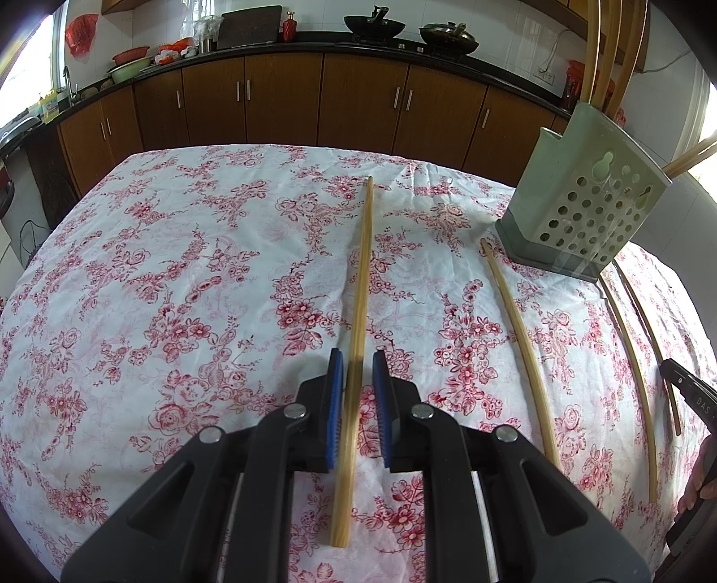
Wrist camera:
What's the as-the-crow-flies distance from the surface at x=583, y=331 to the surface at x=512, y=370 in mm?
93mm

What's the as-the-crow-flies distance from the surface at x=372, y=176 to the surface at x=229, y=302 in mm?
175mm

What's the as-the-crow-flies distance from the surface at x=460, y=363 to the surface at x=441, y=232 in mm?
110mm

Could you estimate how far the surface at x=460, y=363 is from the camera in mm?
134mm

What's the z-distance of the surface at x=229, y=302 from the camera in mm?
140mm

